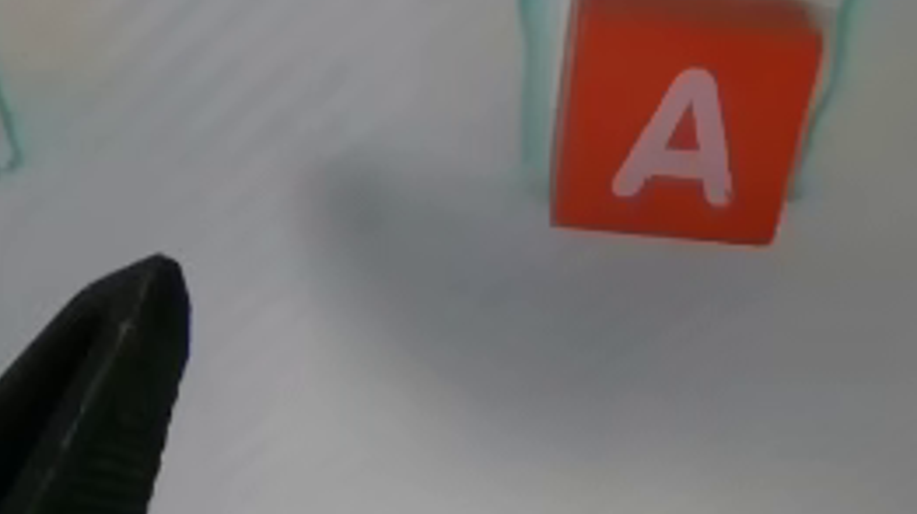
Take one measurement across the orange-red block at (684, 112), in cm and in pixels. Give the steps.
True size: about 3.0 cm
Opposite edges: (564, 98), (804, 127)
Size in pixels = sqrt((804 - 564)^2 + (127 - 98)^2) = 242 px
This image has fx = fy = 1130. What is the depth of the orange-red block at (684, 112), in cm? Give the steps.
Distance from the camera = focal length * true size / size in pixels = 1130 * 3.0 / 242 = 14.0 cm
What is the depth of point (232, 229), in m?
0.16
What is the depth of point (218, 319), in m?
0.17
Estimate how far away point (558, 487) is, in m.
0.19
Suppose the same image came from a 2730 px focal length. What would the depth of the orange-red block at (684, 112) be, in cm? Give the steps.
Distance from the camera = focal length * true size / size in pixels = 2730 * 3.0 / 242 = 33.8 cm
